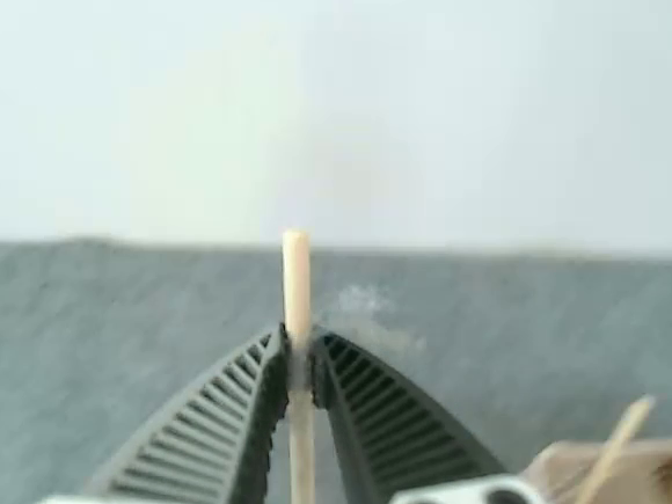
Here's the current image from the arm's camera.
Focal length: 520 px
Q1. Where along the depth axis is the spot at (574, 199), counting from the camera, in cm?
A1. About 47.9 cm

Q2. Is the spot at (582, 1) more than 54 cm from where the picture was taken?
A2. No

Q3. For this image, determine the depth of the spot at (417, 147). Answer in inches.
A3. About 15.9 in

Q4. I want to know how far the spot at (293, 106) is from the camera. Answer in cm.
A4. About 36.0 cm

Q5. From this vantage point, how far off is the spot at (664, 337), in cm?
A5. About 47.7 cm

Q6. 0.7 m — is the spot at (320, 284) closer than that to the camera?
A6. Yes

